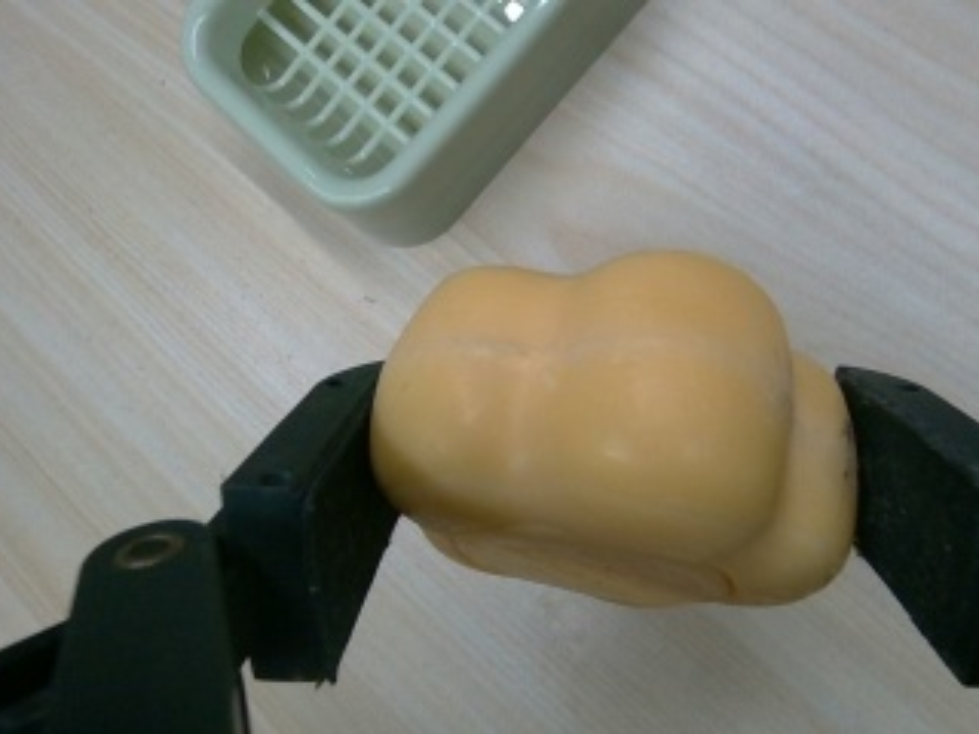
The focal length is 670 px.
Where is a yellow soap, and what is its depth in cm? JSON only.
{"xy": [613, 448], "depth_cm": 6.8}
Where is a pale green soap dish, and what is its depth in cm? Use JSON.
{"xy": [393, 93], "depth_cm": 18.6}
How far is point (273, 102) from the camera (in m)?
0.183
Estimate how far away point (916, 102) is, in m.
0.171
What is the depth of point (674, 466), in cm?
6.7
